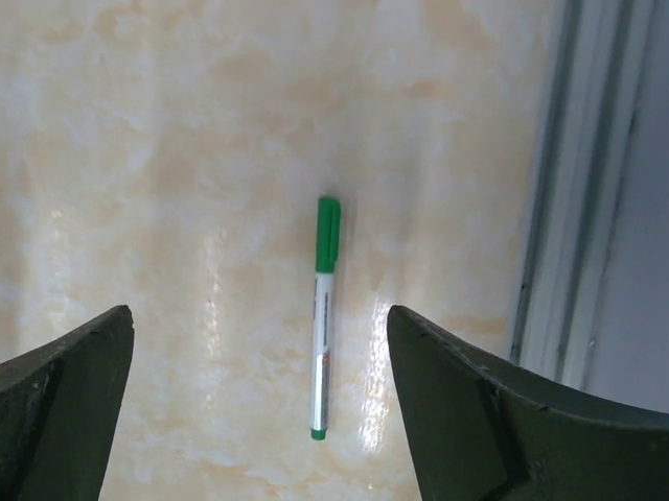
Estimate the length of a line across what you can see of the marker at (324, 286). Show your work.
Physical size ~ 14.4 cm
Edges: (316, 439), (329, 198)
Size in the image = sqrt((329 - 316)**2 + (439 - 198)**2) = 241 px
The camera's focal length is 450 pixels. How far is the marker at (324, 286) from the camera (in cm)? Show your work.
Depth = focal length * physical size / size in the image = 450 * 14.4 / 241 = 26.9 cm
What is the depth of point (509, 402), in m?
0.074
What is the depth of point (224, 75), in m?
0.259
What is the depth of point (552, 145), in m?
0.237
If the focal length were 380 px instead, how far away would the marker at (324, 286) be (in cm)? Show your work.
Depth = focal length * physical size / size in the image = 380 * 14.4 / 241 = 22.7 cm
